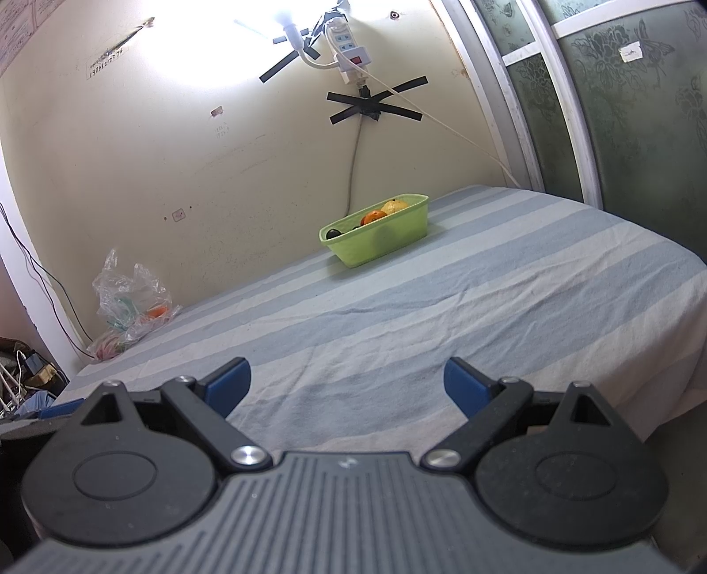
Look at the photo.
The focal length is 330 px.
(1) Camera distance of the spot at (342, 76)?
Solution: 597 mm.
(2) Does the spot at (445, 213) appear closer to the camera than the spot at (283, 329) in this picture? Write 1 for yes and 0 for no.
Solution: 0
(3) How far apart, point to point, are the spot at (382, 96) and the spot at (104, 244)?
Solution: 785 mm.
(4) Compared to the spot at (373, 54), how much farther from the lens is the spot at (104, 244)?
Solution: 118 mm.
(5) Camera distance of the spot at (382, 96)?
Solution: 613 mm.
